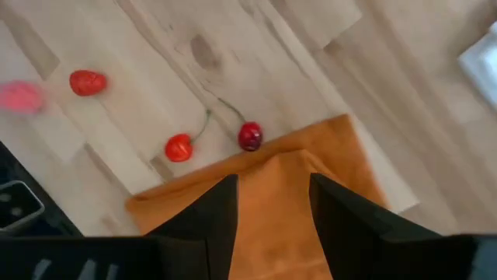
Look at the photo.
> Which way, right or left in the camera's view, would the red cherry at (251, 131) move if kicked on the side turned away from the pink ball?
left
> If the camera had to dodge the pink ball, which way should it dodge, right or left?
right
